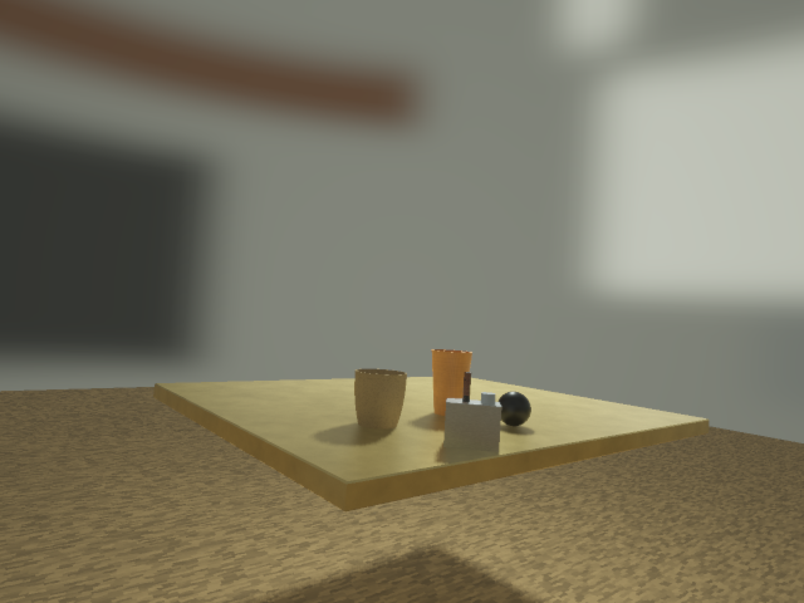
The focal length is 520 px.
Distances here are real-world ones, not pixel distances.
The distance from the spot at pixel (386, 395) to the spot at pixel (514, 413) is 22.0 cm.
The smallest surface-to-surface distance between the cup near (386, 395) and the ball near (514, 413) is 16.4 cm.
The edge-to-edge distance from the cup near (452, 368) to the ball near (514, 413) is 6.8 cm.
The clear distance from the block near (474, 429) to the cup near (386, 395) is 8.3 cm.
